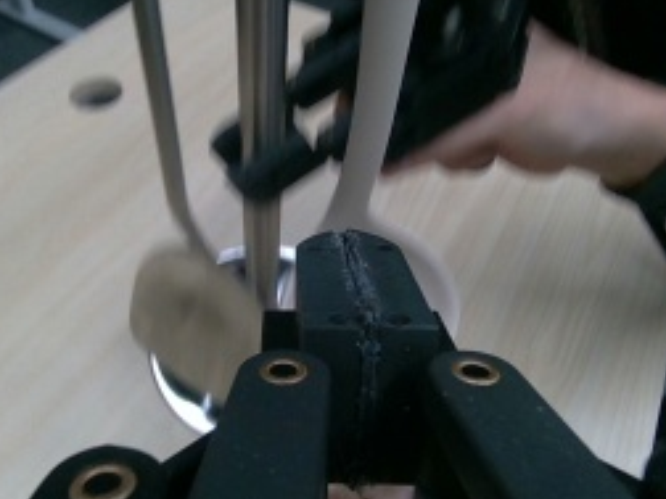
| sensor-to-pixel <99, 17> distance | 1838 mm. |
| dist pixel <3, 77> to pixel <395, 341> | 1859 mm. |
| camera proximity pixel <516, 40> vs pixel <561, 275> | Pixel <516, 40>. |
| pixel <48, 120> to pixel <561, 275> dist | 451 mm. |
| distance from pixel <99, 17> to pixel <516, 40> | 1950 mm. |
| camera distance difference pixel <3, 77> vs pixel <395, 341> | 1505 mm. |
